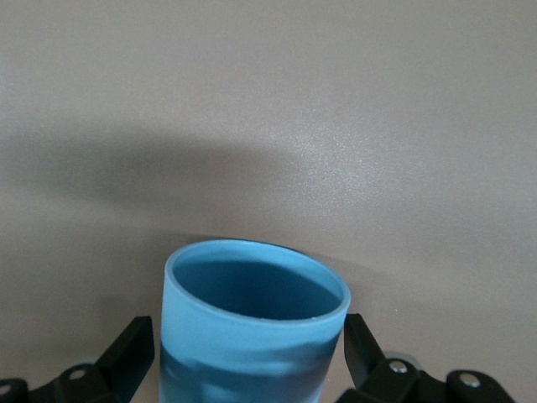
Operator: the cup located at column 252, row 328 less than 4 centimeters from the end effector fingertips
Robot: no
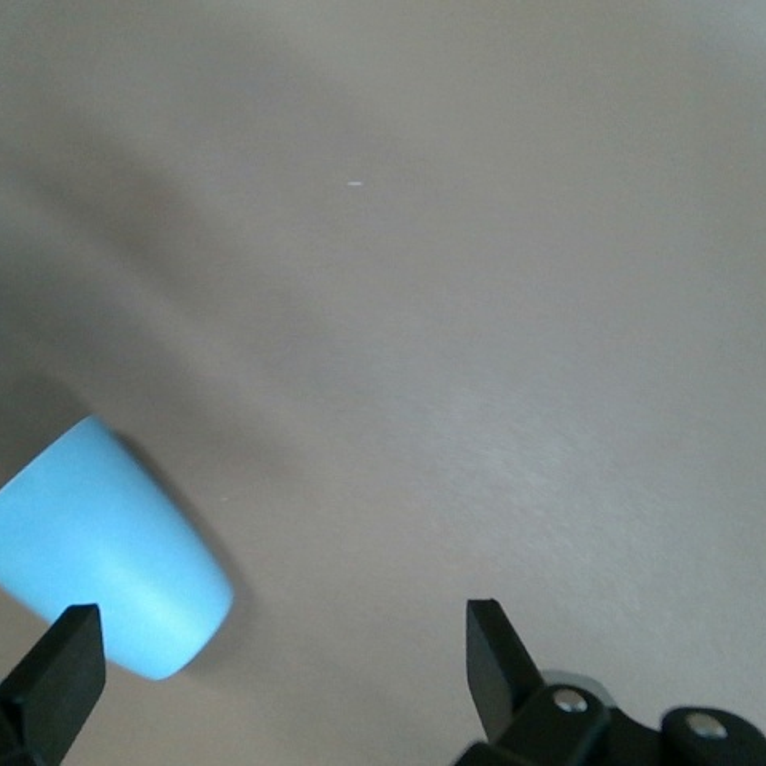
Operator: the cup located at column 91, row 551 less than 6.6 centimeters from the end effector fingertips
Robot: no
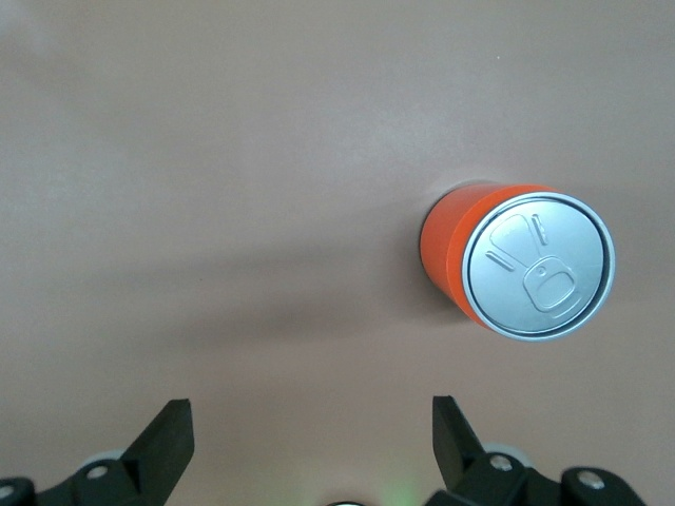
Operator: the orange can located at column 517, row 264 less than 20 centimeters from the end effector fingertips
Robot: no
